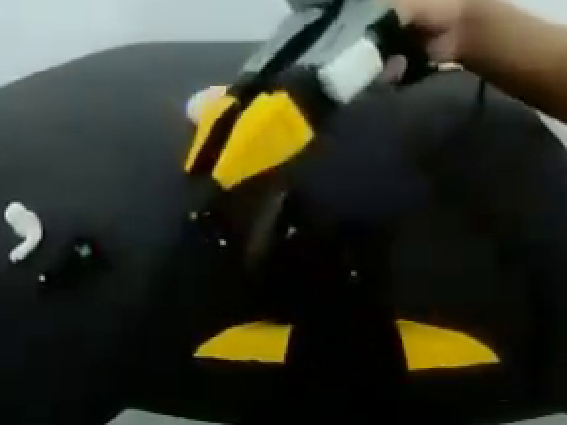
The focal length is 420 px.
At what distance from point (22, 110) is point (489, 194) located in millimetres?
459

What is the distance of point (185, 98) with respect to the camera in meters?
0.39

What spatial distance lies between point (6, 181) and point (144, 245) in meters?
0.15

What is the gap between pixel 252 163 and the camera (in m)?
0.18

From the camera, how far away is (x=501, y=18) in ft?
0.75

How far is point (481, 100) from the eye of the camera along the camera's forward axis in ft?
1.17

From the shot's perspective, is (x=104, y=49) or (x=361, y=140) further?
(x=104, y=49)

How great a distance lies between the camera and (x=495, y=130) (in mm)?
292

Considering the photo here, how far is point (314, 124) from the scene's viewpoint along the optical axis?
7.43 inches

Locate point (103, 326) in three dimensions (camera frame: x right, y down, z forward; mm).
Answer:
(-69, 45, 145)

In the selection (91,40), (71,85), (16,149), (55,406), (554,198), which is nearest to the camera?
(55,406)

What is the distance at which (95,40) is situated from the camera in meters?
0.67

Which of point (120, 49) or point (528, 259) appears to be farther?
point (120, 49)

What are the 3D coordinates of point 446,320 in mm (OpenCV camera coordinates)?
(57, 41, 139)

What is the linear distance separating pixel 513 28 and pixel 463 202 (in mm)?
131

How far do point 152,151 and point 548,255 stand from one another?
25.0 cm

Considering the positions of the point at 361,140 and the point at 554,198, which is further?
the point at 361,140

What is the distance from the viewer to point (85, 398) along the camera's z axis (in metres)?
0.12

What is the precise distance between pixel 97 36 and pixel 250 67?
58.9cm

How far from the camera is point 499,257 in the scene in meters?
0.16

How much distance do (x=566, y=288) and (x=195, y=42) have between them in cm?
71.8

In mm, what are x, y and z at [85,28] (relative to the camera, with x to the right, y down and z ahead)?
(-370, -305, 635)

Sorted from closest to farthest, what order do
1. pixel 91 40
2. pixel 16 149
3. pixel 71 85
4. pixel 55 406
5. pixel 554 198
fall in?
pixel 55 406, pixel 554 198, pixel 16 149, pixel 71 85, pixel 91 40
